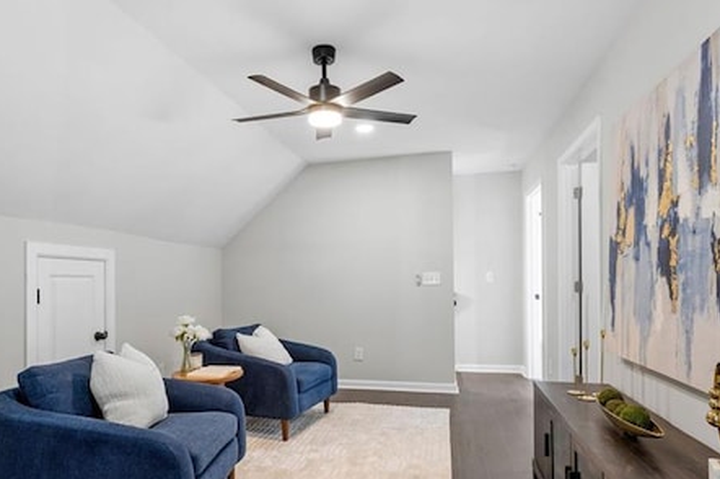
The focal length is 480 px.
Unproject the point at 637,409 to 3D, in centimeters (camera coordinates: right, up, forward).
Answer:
(106, -66, 185)

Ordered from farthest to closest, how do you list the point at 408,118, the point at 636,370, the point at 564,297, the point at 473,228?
the point at 473,228
the point at 564,297
the point at 408,118
the point at 636,370

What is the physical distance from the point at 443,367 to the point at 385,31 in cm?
357

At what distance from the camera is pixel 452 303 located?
17.2ft

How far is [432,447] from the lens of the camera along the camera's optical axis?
3376 millimetres

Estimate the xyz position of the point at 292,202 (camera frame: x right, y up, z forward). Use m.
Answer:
(-0.82, 0.42, 5.72)

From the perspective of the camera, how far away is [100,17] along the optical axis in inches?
96.2

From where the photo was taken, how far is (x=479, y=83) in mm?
3607

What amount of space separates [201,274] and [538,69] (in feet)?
12.8

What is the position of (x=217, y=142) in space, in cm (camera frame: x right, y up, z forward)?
(-121, 81, 406)

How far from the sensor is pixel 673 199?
6.77ft

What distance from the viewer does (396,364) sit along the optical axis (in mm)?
5301

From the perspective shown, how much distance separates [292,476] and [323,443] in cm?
62

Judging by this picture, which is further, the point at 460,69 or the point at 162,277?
the point at 162,277

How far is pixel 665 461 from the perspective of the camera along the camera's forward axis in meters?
1.66

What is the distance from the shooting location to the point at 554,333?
13.8 ft

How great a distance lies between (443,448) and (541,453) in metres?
0.81

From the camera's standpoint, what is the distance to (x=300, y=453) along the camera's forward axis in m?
3.21

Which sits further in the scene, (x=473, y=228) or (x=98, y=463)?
(x=473, y=228)

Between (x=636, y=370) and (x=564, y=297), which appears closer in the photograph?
(x=636, y=370)

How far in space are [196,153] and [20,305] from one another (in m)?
1.74

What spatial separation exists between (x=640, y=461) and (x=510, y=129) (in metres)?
3.48

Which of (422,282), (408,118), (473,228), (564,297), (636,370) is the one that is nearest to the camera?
(636,370)
